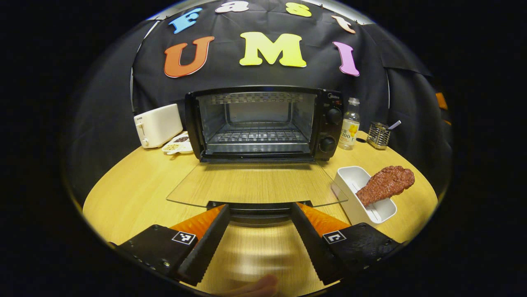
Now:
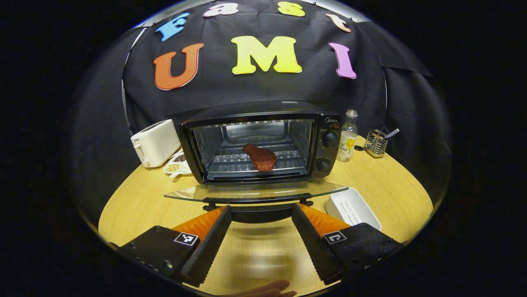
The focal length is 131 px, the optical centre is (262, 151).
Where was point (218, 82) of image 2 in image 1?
[225, 72]
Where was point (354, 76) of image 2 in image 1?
[357, 73]
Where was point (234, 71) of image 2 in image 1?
[241, 62]
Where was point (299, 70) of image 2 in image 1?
[304, 65]
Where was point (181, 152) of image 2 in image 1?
[182, 135]
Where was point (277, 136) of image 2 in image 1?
[280, 122]
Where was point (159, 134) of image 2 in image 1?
[162, 115]
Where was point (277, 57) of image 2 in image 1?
[283, 52]
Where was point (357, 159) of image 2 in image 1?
[360, 149]
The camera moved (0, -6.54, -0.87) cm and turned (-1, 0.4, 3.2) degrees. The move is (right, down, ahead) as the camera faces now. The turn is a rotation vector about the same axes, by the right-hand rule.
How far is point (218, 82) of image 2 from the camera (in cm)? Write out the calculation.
Match in image 1: (225, 72)
Lens distortion: too large to triangulate
Estimated depth ≈ 49.5 cm
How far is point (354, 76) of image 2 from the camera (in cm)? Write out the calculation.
Match in image 1: (357, 73)
Lens distortion: too large to triangulate
Estimated depth ≈ 48.3 cm
